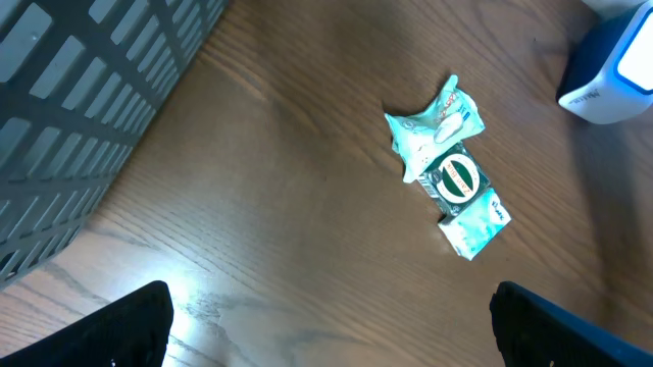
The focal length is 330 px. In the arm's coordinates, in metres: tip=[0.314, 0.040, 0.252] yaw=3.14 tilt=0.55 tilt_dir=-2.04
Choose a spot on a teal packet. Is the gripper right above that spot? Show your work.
Teal packet: pixel (427, 132)
Where the gripper would land: (261, 223)
Gap right in the picture ≈ 0.167 m
Gap up in the picture ≈ 0.097 m
Picture right, in the arm's axes = (cos(yaw), sin(yaw)) = (cos(3.14), sin(3.14)) = (-1.000, 0.002)
Picture up, in the arm's axes = (-sin(yaw), cos(yaw)) = (-0.002, -1.000)
Move = gap right × picture right + gap up × picture up = 0.167 × (-1.000, 0.002) + 0.097 × (-0.002, -1.000) = (-0.167, -0.097) m
New position = tip + move = (0.314, 0.040) + (-0.167, -0.097) = (0.147, -0.057) m
Length of the move = √((-0.167)² + (-0.097)²) = 0.193 m
Lined up (within 0.02 m)? 0.193 ≥ 0.02, so no
